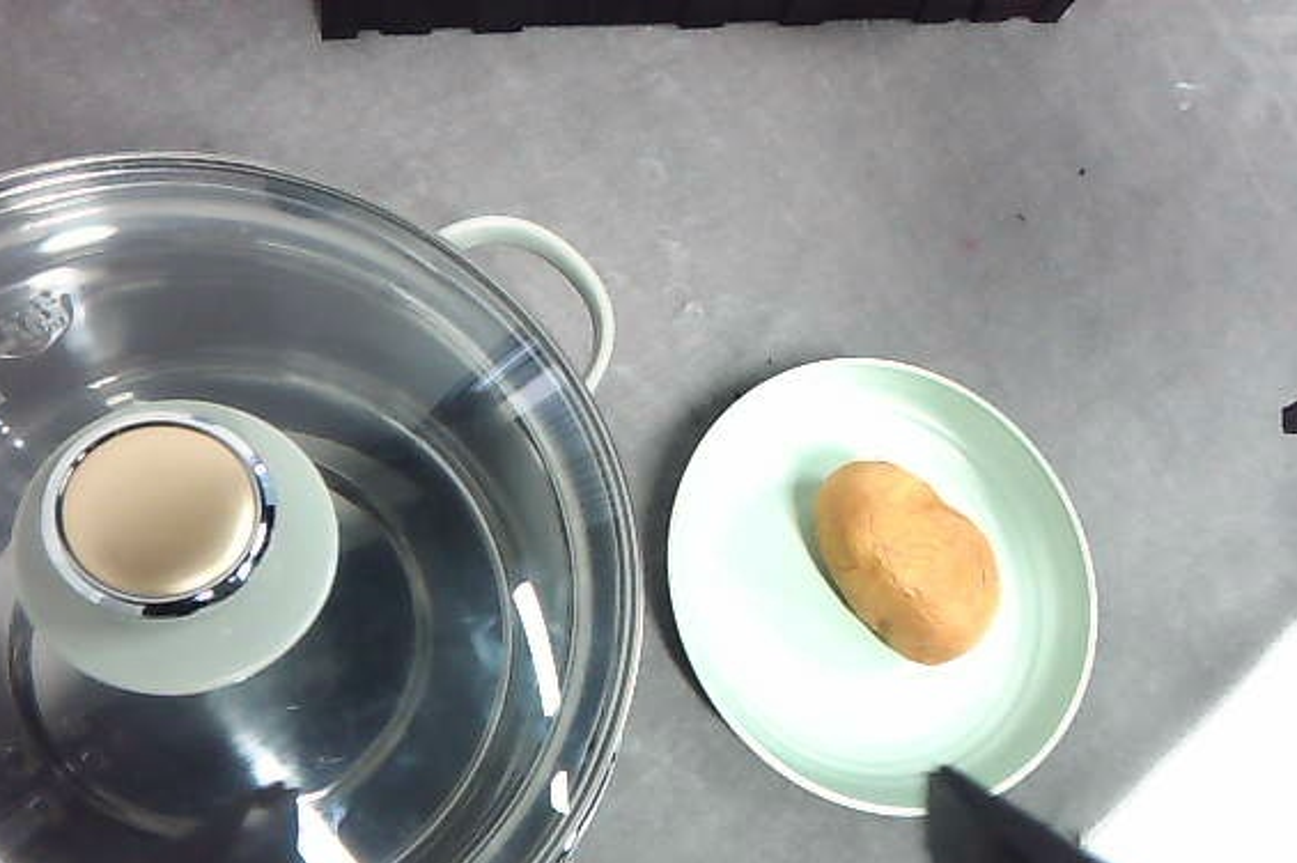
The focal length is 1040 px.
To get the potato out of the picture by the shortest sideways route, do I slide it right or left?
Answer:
Right.
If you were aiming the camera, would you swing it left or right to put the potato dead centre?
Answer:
Right.
